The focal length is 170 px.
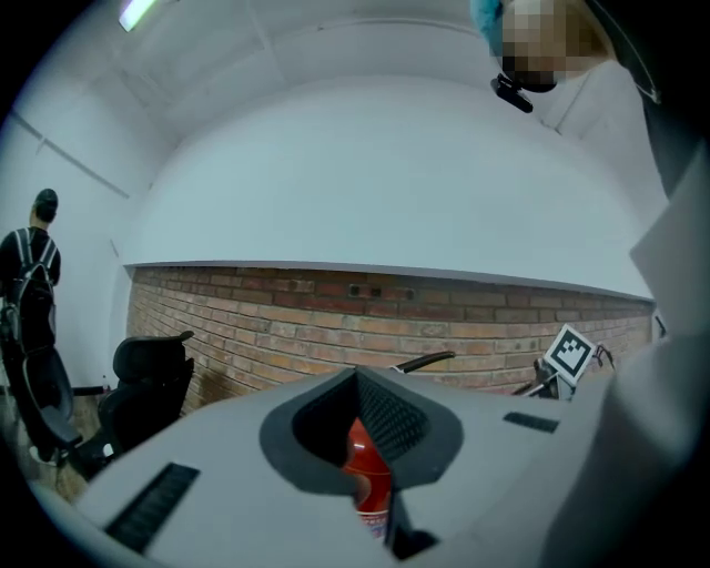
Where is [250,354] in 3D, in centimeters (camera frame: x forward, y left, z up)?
(60.4, 43.0, -29.3)

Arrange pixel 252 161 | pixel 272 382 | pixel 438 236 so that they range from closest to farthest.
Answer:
pixel 438 236 < pixel 272 382 < pixel 252 161

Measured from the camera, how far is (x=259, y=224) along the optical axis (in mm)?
546

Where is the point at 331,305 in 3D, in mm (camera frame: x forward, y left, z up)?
(604, 82, -78)

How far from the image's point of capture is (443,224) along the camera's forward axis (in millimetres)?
455

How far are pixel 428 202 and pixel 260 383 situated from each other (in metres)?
0.91

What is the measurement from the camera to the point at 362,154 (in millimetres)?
548

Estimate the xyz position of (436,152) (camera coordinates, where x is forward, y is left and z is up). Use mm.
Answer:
(515, -325, 517)

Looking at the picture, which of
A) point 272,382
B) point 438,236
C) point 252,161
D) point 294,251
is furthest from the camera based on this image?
point 252,161

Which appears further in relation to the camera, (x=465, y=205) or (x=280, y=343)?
(x=280, y=343)

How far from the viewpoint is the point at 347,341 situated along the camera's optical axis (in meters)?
0.57

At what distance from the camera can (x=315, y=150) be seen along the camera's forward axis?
58.6 centimetres

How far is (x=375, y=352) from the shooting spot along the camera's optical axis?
1.788 ft

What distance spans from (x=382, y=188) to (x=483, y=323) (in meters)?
0.59

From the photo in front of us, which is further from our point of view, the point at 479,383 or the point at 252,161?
the point at 252,161

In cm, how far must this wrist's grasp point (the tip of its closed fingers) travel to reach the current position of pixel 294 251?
46.5

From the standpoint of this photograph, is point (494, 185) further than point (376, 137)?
No

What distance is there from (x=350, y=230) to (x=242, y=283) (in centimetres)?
55.6

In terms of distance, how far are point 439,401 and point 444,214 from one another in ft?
1.77

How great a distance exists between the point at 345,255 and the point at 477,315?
51.1 cm

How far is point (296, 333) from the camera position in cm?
59.8

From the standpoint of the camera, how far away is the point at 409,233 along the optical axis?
0.46 meters

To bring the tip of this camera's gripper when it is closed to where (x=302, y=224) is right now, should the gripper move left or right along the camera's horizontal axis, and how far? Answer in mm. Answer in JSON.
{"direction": "left", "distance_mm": 175}

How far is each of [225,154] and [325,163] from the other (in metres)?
0.77

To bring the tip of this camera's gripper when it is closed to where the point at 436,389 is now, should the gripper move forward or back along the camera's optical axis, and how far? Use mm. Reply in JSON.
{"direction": "back", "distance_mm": 37}

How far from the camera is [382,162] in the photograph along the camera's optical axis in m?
0.53

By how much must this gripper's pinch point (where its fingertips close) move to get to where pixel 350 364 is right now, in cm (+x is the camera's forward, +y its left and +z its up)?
(43.7, 2.0, -22.5)
